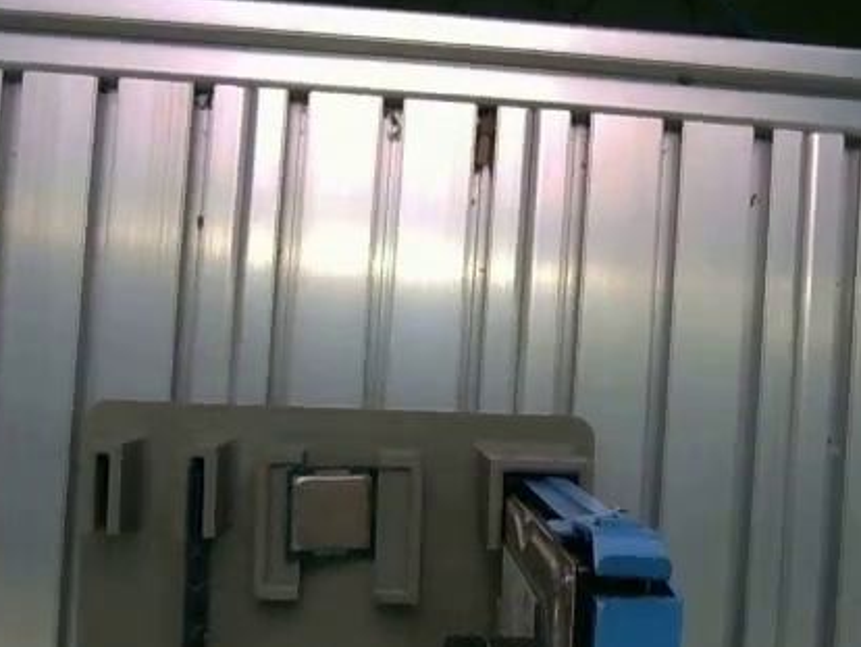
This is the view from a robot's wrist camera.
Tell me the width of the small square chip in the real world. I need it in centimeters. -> 3.1 cm
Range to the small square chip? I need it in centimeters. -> 32.5 cm
